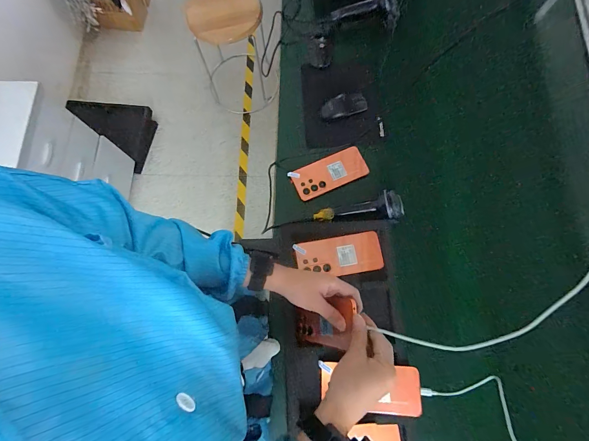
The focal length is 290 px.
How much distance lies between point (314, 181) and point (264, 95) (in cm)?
102.8

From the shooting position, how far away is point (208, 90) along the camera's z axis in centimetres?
150.0

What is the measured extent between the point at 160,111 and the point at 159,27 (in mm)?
444

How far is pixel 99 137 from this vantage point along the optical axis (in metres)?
1.130

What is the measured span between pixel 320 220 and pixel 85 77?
5.568 ft

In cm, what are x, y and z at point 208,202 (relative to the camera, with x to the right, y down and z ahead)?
(-42.1, -8.9, 142.1)

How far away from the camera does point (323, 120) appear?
0.698 metres

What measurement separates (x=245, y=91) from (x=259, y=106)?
11.7 centimetres

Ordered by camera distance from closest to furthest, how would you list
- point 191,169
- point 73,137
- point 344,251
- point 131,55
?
point 344,251 → point 73,137 → point 191,169 → point 131,55

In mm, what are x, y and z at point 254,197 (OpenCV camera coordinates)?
(-193, -109, 1400)

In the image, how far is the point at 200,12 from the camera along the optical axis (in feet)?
3.760

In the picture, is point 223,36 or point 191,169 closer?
point 223,36

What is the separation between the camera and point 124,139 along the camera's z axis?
1470 millimetres

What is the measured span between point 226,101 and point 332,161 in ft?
3.422

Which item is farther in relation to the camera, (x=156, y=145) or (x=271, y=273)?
(x=156, y=145)

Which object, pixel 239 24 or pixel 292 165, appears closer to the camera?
pixel 292 165

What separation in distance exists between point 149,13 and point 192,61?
1.137 ft

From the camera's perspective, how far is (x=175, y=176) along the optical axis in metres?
1.418

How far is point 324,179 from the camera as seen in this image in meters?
0.669

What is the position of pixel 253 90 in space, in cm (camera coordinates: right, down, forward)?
(-21.3, -68.6, 152.8)

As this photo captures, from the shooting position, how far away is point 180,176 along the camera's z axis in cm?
141.8

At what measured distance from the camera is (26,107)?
3.084 ft

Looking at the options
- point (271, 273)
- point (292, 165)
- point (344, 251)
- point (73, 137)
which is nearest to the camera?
point (271, 273)
